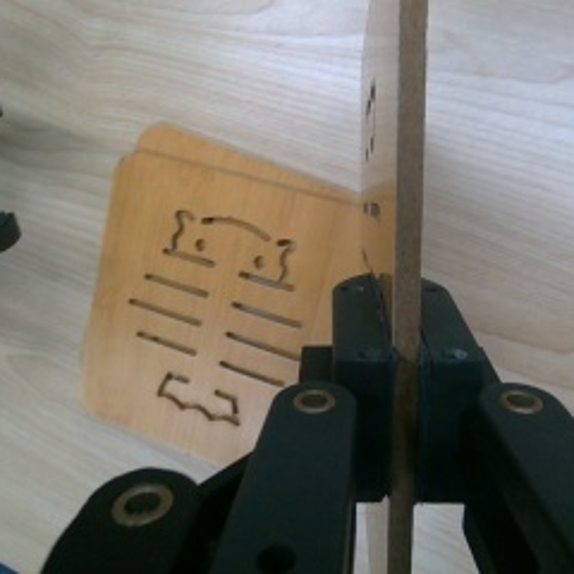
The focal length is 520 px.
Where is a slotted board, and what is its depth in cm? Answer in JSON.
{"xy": [230, 252], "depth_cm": 24.4}
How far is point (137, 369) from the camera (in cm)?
26.4
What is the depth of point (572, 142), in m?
0.209
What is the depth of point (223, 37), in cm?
24.3
